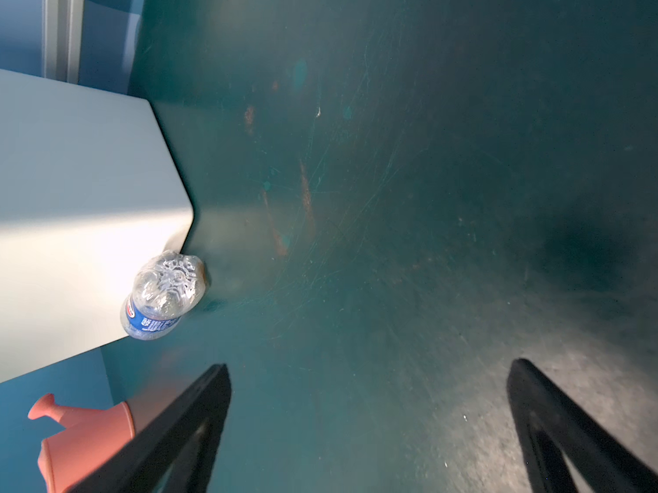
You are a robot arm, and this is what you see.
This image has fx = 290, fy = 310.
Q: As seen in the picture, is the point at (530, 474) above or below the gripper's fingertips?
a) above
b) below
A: b) below
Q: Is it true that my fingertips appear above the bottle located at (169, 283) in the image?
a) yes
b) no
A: b) no
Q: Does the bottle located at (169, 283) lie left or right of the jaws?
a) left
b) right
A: a) left
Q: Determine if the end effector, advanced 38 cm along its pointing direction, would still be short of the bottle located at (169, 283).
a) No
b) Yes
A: a) No
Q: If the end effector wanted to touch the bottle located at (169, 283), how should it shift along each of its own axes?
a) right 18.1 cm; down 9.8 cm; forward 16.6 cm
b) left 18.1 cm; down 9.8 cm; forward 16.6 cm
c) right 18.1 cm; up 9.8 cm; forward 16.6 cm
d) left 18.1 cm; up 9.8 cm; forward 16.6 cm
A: b) left 18.1 cm; down 9.8 cm; forward 16.6 cm
